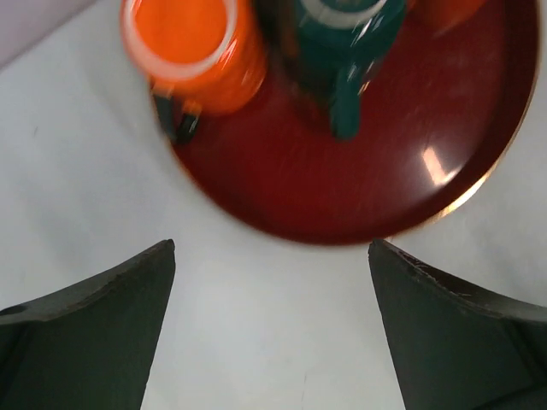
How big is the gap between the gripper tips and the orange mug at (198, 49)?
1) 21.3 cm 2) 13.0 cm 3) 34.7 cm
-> 2)
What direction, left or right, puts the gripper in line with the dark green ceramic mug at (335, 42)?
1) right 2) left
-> 1)
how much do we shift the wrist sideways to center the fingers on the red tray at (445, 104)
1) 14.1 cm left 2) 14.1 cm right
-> 2)
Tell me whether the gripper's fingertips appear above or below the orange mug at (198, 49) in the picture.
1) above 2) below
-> 2)
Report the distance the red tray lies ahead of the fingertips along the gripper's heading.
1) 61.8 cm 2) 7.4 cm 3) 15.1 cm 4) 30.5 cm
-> 3)
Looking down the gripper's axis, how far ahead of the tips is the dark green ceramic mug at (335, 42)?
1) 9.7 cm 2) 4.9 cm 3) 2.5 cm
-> 1)
